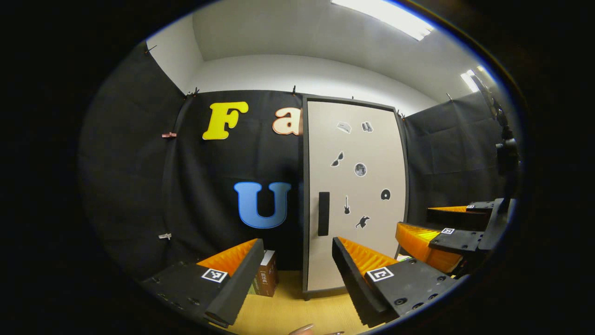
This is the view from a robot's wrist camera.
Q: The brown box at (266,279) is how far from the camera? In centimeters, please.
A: About 40.5 cm from the camera.
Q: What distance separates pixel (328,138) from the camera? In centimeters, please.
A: Roughly 44.3 cm from the viewpoint.
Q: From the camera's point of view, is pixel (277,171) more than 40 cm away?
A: Yep
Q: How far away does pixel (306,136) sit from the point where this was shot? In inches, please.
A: It's about 17.5 in away.
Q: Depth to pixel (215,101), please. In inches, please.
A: Roughly 32.7 in.
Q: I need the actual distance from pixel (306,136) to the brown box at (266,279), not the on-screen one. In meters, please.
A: Roughly 0.602 m in a straight line.
